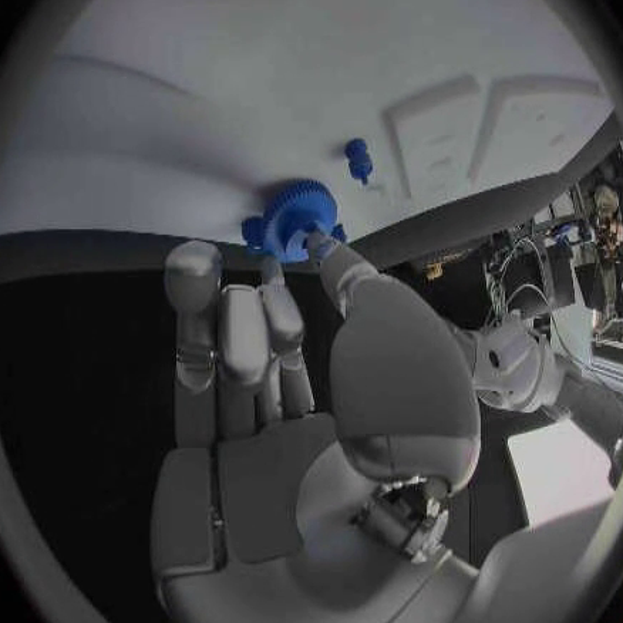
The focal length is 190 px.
(1) At what distance from the camera does the surface at (x=167, y=252) appear?
Solution: 161 millimeters.
(2) Under 50 millimeters from the camera, the surface at (x=209, y=177)? (yes/no)
Solution: No.
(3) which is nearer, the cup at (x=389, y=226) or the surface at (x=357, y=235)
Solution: Not visible.
